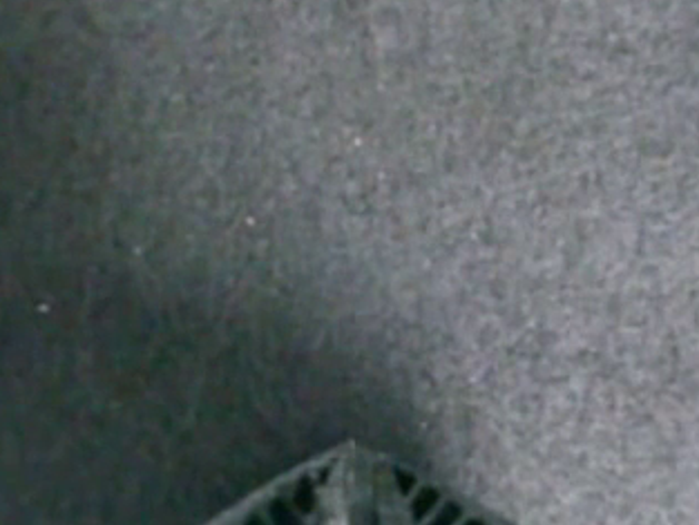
- How far is the surface at (537, 418) located from the surface at (193, 10)? Reply in plain English.
- The estimated distance from the surface at (193, 10) to the surface at (537, 418) is 2.9 inches.
- how far the surface at (48, 432) from the surface at (403, 226)
Reply in plain English.
- The real-world distance between the surface at (48, 432) and the surface at (403, 226) is approximately 2.1 inches.
- If you measured straight from the surface at (387, 269) to the surface at (695, 264) with a ruler, what would you get? Reply in plain English.
- Measured point to point, the surface at (387, 269) and the surface at (695, 264) are 1.7 inches apart.
